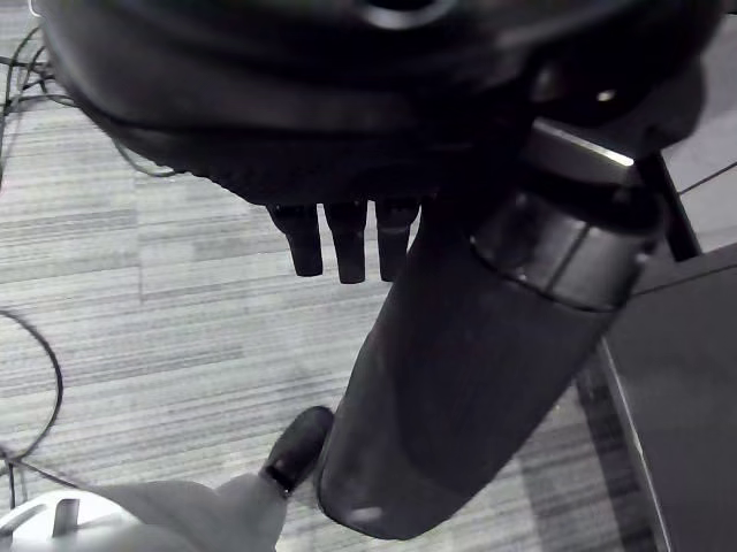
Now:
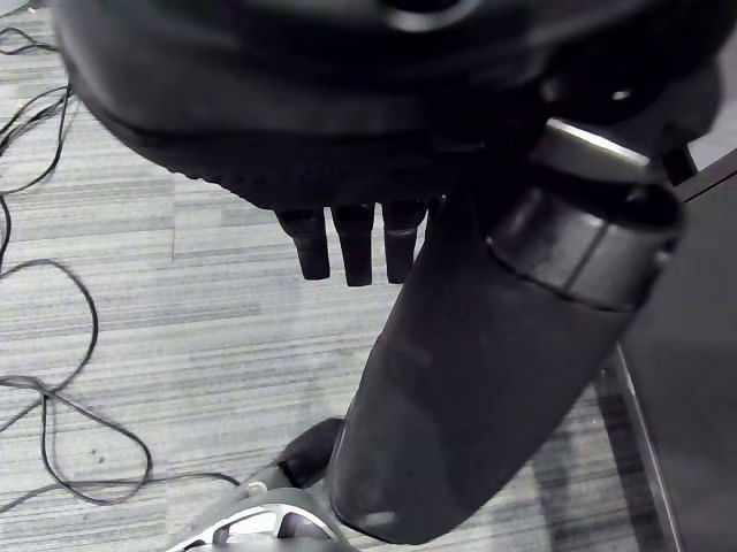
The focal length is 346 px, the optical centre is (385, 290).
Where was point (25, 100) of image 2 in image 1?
out of view
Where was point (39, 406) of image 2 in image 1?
[5, 476]
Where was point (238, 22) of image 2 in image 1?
on the gripper
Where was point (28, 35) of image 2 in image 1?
out of view
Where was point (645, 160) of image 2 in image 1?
on the gripper
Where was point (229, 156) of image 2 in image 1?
on the gripper
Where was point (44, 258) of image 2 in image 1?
out of view
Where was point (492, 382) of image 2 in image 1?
on the gripper
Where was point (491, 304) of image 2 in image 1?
on the gripper
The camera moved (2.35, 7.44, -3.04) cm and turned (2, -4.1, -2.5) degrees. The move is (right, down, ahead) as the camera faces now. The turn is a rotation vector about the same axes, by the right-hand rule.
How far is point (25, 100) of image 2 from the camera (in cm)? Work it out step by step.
In image 1: out of view, so can't triangulate
Depth: about 68.2 cm
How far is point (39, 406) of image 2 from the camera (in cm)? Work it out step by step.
In image 1: (5, 476)
Lens distortion: too large to triangulate
Depth: about 53.4 cm
